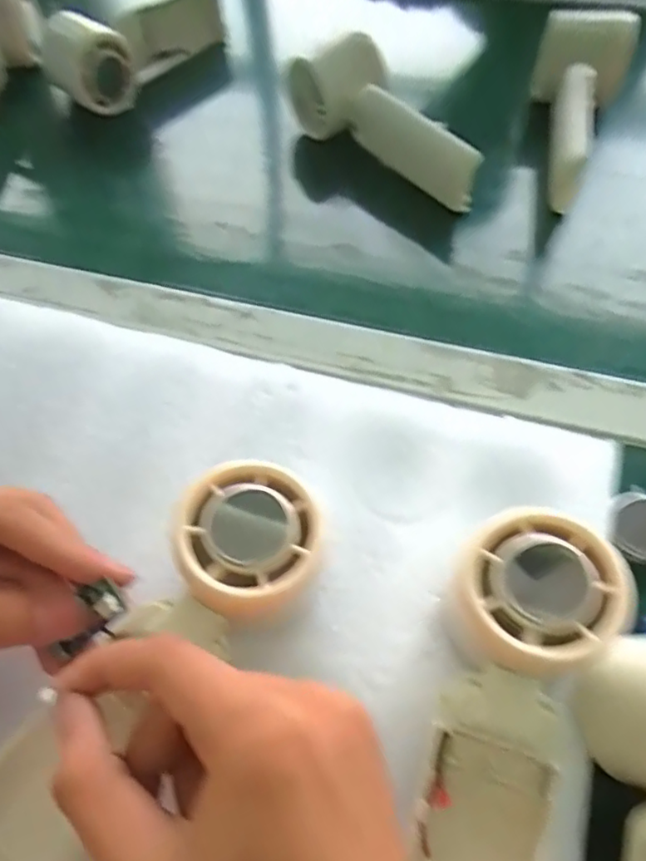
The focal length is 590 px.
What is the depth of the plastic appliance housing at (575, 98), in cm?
40.4
